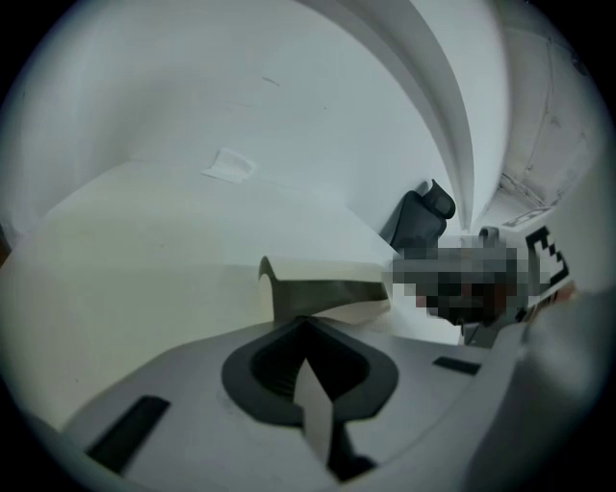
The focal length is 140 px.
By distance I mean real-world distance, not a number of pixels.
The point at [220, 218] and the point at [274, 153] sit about 299 millimetres from each other.
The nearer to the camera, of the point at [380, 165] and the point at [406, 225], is the point at [380, 165].
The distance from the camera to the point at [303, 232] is 287 millimetres.
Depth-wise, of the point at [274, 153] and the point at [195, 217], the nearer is the point at [195, 217].
